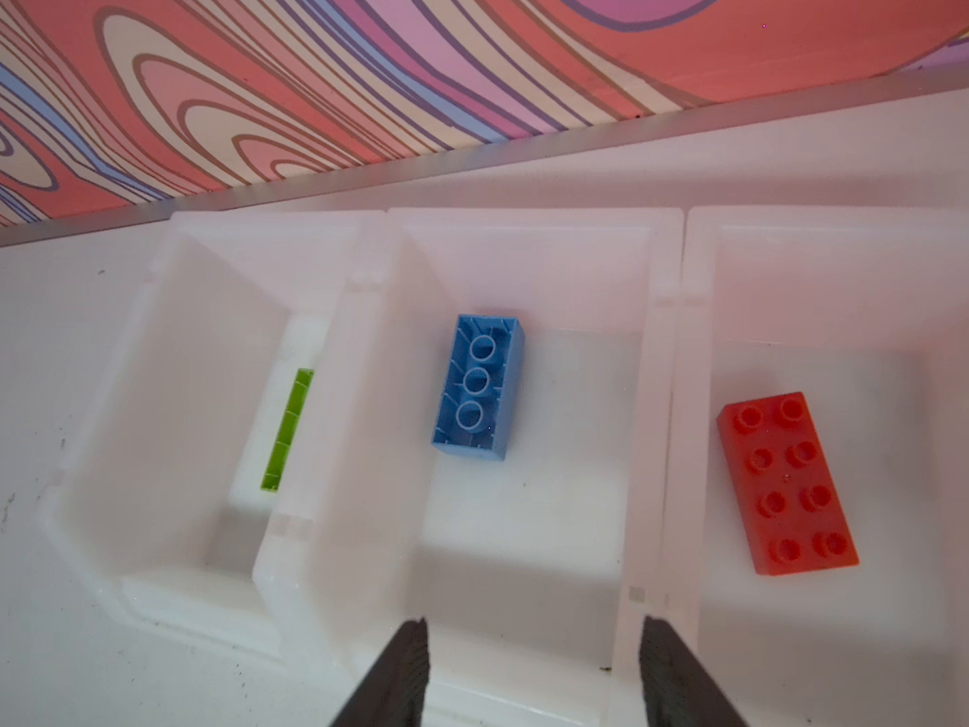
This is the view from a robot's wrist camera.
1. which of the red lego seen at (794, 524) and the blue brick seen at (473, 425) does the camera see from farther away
The blue brick, by depth.
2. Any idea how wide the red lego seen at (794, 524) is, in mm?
Somewhere near 35 millimetres.
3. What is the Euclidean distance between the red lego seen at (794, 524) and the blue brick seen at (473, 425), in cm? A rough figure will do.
Straight line: 14 centimetres.
